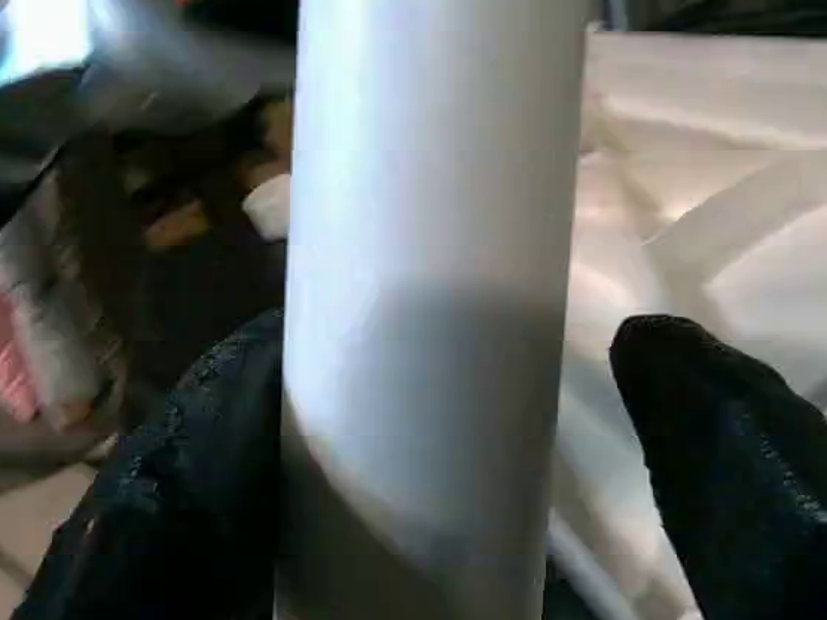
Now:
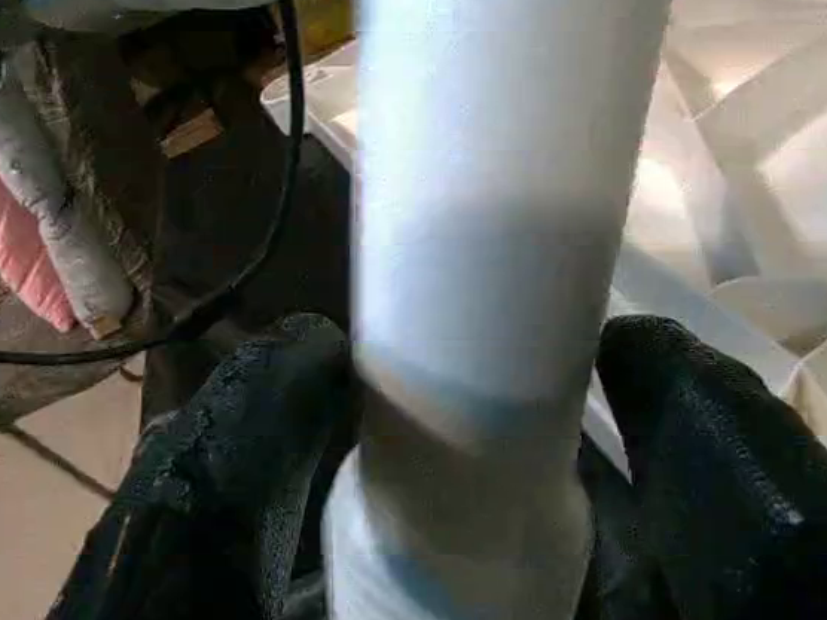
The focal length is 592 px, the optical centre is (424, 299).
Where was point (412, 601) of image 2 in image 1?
out of view
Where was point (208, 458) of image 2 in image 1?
on the gripper
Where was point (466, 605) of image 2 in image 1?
out of view
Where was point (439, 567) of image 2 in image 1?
out of view
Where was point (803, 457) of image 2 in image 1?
on the gripper
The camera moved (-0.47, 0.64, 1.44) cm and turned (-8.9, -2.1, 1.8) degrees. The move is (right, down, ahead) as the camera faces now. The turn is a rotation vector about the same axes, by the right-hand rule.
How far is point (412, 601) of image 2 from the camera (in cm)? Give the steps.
In image 1: out of view, so can't triangulate
Depth ≈ 10.0 cm
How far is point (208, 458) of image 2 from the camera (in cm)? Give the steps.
In image 1: it moves with the camera, so can't triangulate
Depth ≈ 6.7 cm
